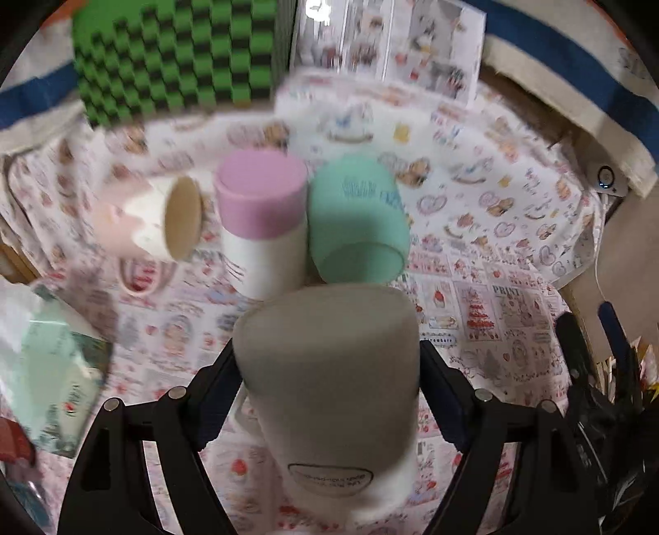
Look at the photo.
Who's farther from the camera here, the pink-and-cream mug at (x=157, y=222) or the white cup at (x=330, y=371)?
pink-and-cream mug
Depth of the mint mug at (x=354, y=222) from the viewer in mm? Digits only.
176
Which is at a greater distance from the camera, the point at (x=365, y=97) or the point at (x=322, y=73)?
point at (x=322, y=73)
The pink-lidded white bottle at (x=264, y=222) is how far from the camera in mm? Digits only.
153
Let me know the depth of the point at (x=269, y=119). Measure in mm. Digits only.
169
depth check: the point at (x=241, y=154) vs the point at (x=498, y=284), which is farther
point at (x=498, y=284)
